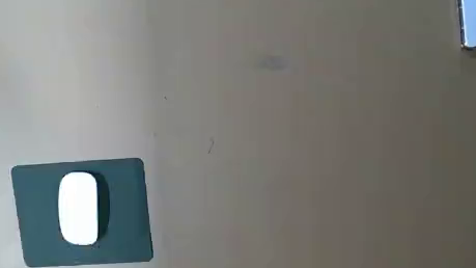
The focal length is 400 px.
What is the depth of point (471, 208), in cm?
60.4
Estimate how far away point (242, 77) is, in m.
0.59
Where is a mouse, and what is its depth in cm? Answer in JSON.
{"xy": [77, 190], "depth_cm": 60.4}
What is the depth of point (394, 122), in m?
0.59
